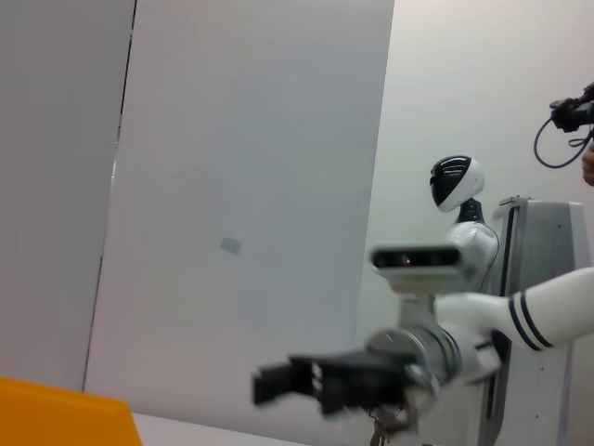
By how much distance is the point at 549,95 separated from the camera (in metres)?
2.524

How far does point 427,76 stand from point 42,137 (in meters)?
2.131

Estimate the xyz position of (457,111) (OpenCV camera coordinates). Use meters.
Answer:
(0.746, -0.511, 2.553)

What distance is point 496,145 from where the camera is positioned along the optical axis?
2.538 m

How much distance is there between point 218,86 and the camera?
2.928ft

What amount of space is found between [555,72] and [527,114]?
218 millimetres

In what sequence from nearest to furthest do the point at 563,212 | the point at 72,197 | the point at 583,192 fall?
the point at 72,197 → the point at 563,212 → the point at 583,192

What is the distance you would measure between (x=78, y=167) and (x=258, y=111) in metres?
0.281

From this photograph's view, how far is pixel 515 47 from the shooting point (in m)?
2.540

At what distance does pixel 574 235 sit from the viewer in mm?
1929

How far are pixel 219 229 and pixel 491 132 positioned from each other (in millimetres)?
1985

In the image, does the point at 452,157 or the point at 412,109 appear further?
the point at 412,109

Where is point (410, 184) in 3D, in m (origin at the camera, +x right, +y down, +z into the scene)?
(0.545, -0.187, 2.575)

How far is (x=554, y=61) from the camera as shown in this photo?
2523 mm

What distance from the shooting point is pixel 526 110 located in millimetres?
2530

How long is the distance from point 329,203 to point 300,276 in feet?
0.398

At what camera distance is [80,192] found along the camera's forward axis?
0.845 metres

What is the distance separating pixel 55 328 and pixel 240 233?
295 millimetres

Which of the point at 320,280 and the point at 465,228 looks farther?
the point at 465,228

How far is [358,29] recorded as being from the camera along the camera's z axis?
0.868 meters

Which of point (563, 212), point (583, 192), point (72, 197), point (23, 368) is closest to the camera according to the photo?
point (23, 368)

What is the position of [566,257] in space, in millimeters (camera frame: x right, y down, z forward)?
(931, 109, 1928)

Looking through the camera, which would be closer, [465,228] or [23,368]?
[23,368]
